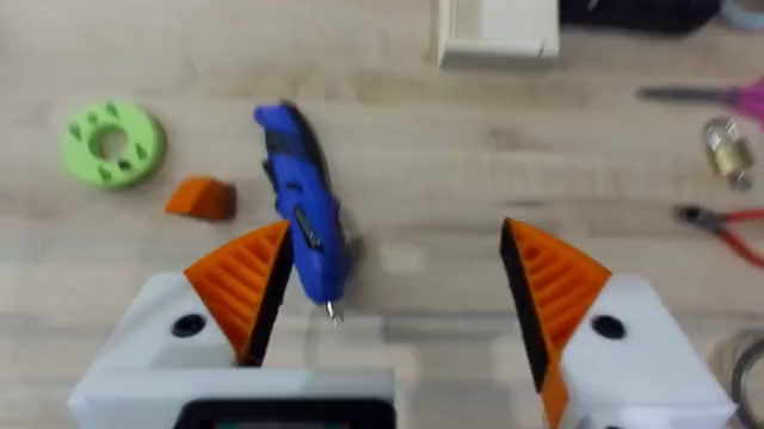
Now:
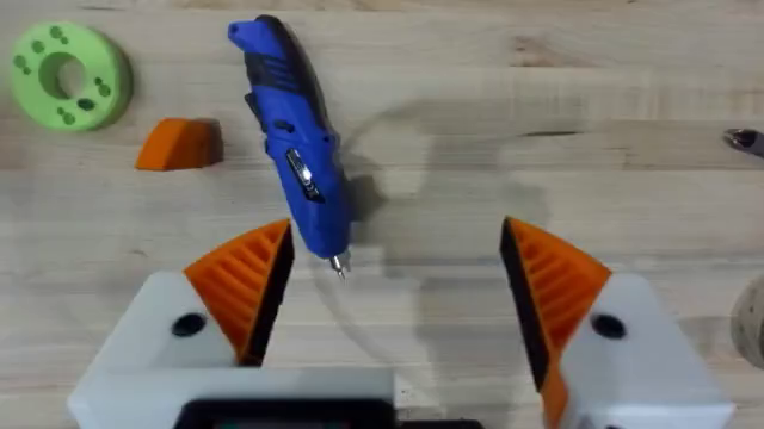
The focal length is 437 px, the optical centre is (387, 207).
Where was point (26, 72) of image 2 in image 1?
[78, 137]
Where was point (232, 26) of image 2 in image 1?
[257, 108]
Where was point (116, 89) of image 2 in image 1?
[152, 154]
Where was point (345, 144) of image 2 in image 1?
[345, 209]
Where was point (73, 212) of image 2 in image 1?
[93, 260]
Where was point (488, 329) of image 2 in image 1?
[473, 387]
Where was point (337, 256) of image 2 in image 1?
[331, 304]
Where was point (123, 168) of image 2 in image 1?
[146, 222]
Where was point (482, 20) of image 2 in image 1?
[462, 112]
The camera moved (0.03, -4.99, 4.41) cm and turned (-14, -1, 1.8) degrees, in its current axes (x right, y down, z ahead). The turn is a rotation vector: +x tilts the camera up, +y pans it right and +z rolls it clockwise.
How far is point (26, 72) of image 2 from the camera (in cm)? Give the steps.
In image 1: (78, 137)
Lens distortion: small
Corrected for the turn = (78, 137) rotated by (14, 1, -1.8) degrees = (64, 33)
Disparity in y = 33 - 72 = -39 px
Pixels from centre = 33 - 207 = -174 px
Depth = (focal length * move down - pixels from centre * move ahead) / disparity = (437 * (-4.99) - (-174) * 4.41) / (-39) = (-2180.63 - (-767.34)) / (-39) = -1413.29 / (-39) = 36.2 cm
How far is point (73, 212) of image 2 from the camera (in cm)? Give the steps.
In image 1: (93, 260)
Lens distortion: small
Corrected for the turn = (93, 260) rotated by (14, 1, -1.8) degrees = (105, 162)
Disparity in y = 162 - 212 = -50 px
Pixels from centre = 162 - 207 = -45 px
Depth = (focal length * move down - pixels from centre * move ahead) / disparity = (437 * (-4.99) - (-45) * 4.41) / (-50) = (-2180.63 - (-198.45)) / (-50) = -1982.18 / (-50) = 39.6 cm
